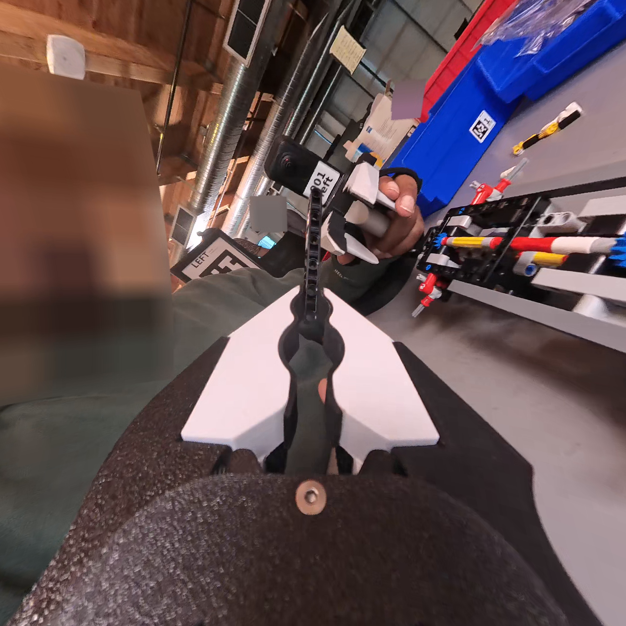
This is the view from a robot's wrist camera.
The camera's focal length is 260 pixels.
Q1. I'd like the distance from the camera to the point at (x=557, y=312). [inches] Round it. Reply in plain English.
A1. The depth of the point at (x=557, y=312) is 4 in.

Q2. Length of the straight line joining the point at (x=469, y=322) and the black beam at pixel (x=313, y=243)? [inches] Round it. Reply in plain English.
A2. The real-world distance between the point at (x=469, y=322) and the black beam at pixel (x=313, y=243) is approximately 6 in.

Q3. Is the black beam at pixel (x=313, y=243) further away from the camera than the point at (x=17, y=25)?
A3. no

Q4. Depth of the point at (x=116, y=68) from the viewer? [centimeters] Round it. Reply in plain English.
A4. The estimated depth of the point at (x=116, y=68) from the camera is 221 cm.

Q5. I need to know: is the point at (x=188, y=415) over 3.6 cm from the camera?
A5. yes

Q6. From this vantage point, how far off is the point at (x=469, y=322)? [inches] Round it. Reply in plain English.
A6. The point at (x=469, y=322) appears at a camera distance of 8 in.

